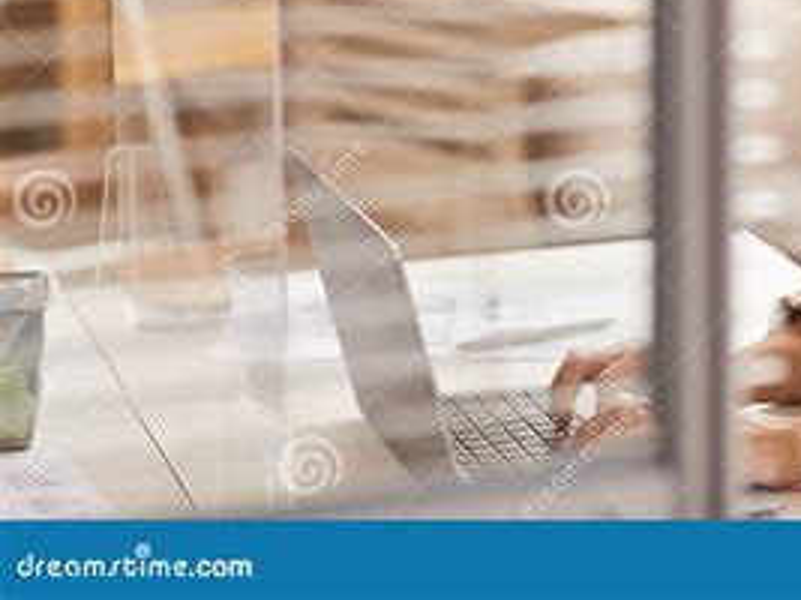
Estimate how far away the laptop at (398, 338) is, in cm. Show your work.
Edges: (284, 162), (564, 439)
Physical size ≈ 22.2 cm
Size in pixels = √((564 − 284)² + (439 − 162)²) = 394 px
Focal length ≈ 5300 px
Depth = focal length × physical size / size in pixels = 5300 × 22.2 / 394 = 298.6 cm
